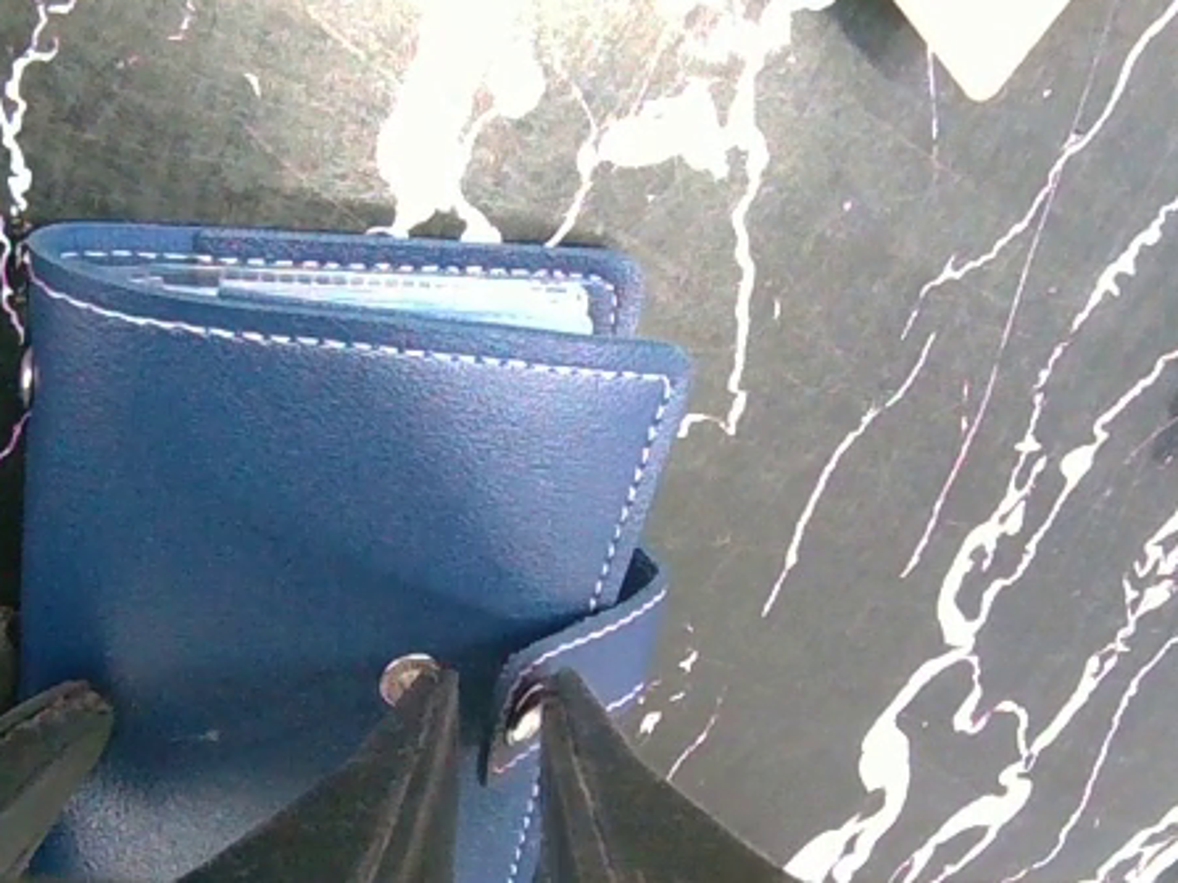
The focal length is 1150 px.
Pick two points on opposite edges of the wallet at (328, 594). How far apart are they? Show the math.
Physical size: about 8.1 cm
Endpoints: (23, 578), (662, 612)
Size in pixels = sqrt((662 - 23)^2 + (612 - 578)^2) = 640 px
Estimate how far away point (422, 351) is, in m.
0.13
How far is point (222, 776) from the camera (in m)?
0.15
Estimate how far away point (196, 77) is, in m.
0.12
